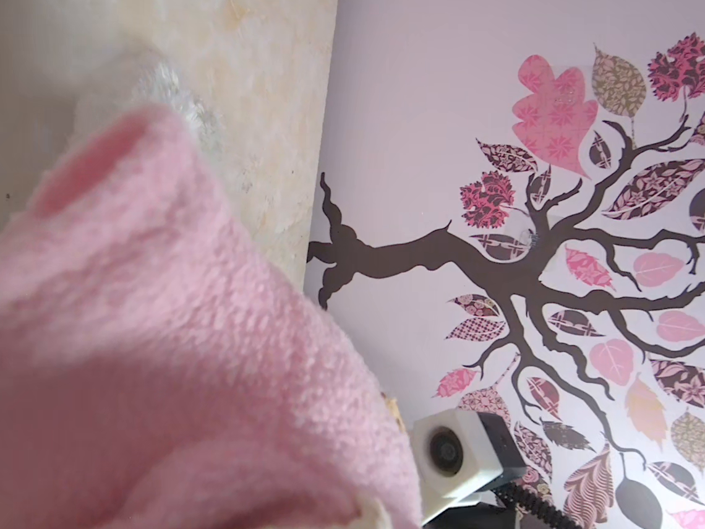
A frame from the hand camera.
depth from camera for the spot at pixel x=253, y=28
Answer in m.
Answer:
0.416m.
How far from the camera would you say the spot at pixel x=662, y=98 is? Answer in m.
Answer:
0.681m.
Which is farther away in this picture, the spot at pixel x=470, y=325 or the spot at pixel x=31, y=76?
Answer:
The spot at pixel x=470, y=325.
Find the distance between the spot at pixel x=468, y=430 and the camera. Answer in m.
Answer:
0.212m.
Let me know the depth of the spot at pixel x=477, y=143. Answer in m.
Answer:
0.726m.
